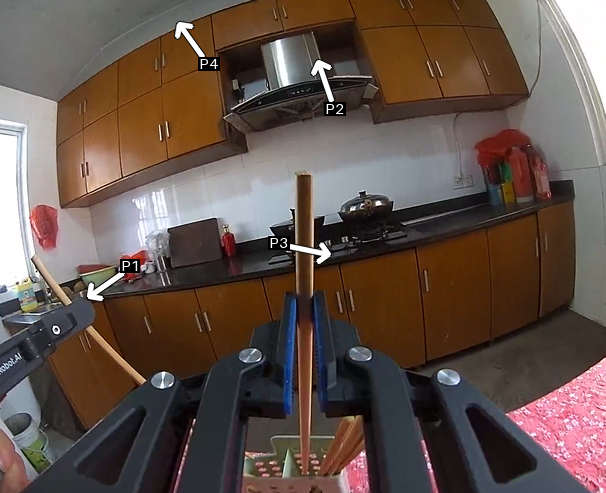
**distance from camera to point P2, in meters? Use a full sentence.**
From where the picture was taken, point P2 is about 1.45 meters away.

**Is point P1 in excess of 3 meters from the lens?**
No

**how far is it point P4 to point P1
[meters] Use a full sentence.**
The estimated distance from point P1 to point P4 is 2.04 meters.

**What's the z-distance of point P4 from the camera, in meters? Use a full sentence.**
Point P4 is at a depth of 1.47 meters.

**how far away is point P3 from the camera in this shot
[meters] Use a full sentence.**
The distance from the camera to point P3 is 1.38 meters.

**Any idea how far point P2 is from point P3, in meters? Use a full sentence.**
The 3D distance between point P2 and point P3 comes to 1.13 meters.

